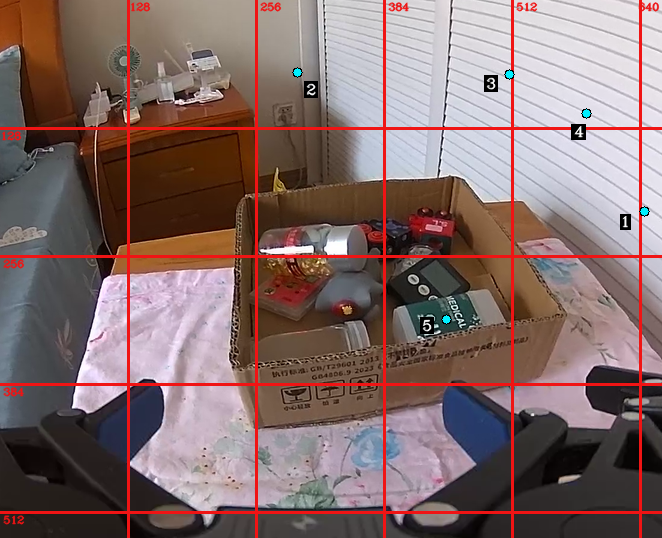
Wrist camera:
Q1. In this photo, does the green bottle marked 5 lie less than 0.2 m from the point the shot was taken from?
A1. No

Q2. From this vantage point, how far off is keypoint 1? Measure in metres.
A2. 0.486 m

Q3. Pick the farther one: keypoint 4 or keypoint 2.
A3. Keypoint 2

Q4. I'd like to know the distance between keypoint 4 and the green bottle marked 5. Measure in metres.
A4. 0.457 m

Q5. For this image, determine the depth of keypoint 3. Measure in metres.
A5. 0.668 m

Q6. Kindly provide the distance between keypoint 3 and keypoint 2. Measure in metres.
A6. 1.051 m

